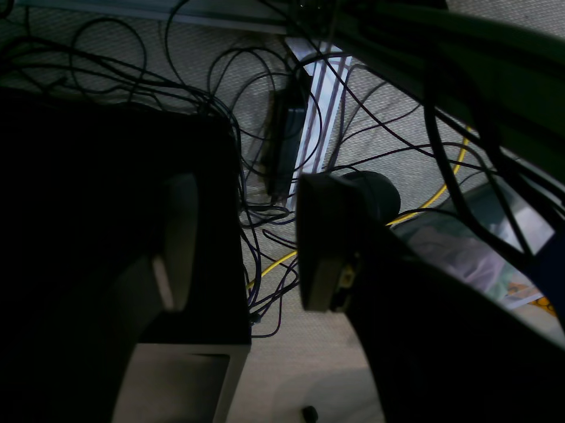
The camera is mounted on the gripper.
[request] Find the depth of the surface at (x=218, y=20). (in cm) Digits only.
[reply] 50
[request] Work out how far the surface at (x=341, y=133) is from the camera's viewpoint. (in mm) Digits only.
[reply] 699
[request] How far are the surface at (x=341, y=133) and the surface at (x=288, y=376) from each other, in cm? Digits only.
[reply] 116
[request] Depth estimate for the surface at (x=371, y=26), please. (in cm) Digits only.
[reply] 36
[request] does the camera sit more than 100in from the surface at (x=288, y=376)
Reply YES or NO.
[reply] NO.
